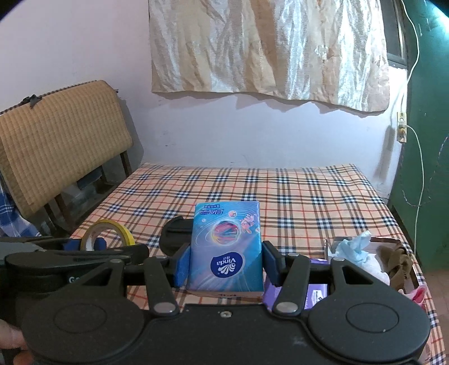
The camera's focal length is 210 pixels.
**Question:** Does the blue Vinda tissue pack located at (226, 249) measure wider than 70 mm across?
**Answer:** No.

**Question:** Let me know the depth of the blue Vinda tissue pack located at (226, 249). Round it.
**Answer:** Approximately 5 in.

